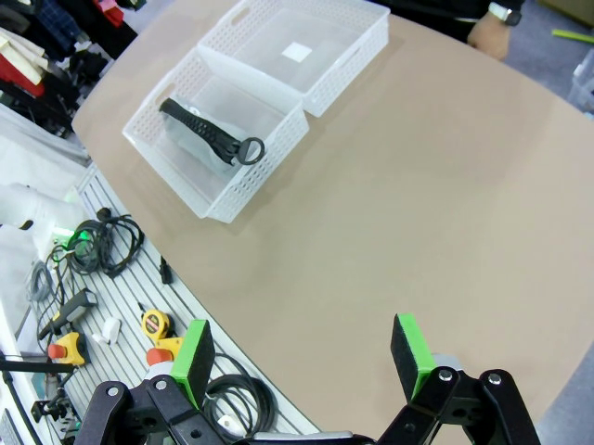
Which is closer to the camera if you compare the surface at <276, 331> and the surface at <185, 251>?
Answer:
surface at <276, 331>
How much farther off is the surface at <160, 206> than the surface at <303, 315>? Give it in cm.
Answer:
13.3
Okay, how far behind the surface at <419, 217> does the surface at <260, 181> sit? Give it in cm.
Answer:
7.3
So how far away from us is the surface at <325, 201> in this picture? Give it in cm.
Answer:
46.6
Could you tell me how far apart the surface at <160, 206> and the surface at <325, 201> really are? Give it in cm.
Answer:
30.0
how far is it the surface at <303, 315> to the surface at <260, 181>
Give it in cm.
Answer:
20.3
